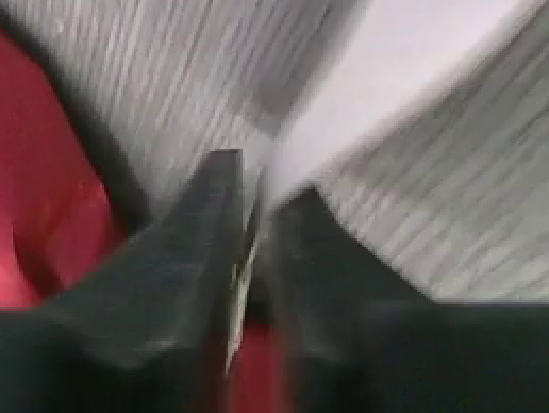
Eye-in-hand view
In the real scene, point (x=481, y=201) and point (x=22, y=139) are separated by 3.6 inches, point to point.
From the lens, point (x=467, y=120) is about 5.1 inches away.
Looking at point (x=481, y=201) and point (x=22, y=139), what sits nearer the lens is point (x=481, y=201).
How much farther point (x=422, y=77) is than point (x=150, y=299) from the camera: 1.7 inches.
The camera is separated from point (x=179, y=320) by 3.2 inches.
